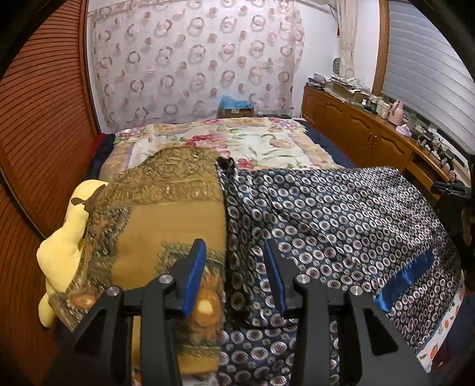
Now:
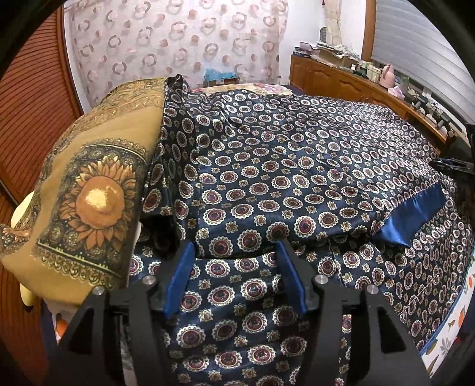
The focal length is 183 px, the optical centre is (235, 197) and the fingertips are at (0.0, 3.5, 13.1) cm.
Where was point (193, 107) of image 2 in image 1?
[245, 197]
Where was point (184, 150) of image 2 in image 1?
[246, 245]
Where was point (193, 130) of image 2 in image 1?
[250, 225]
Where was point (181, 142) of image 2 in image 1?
[244, 239]
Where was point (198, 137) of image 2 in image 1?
[253, 230]
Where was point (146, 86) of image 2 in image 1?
[193, 156]
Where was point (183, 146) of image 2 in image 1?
[245, 242]
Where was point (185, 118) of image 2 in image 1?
[244, 214]
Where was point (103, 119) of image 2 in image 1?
[158, 196]
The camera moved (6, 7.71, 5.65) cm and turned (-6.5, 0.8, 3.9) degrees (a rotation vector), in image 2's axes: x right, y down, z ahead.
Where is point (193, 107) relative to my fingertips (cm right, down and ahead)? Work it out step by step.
Same point in image 1: (245, 197)
Lens distortion: too large to triangulate
Estimated depth ≈ 19.1 cm
Right of the camera ≈ -4.9 cm
Down from the camera ≈ -10.5 cm
Offset = (right, down, depth) - fingertips = (-4.9, -10.5, 19.1) - (0.0, 3.5, 13.1) = (-4.9, -14.0, 6.0) cm
Would the fingertips close on that exact spot? no
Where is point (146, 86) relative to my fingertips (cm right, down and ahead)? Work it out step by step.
Same point in image 1: (193, 156)
Lens distortion: too large to triangulate
Estimated depth ≈ 20.3 cm
Right of the camera ≈ -12.7 cm
Down from the camera ≈ -15.9 cm
Offset = (right, down, depth) - fingertips = (-12.7, -15.9, 20.3) - (0.0, 3.5, 13.1) = (-12.7, -19.4, 7.2) cm
Would the fingertips close on that exact spot? no
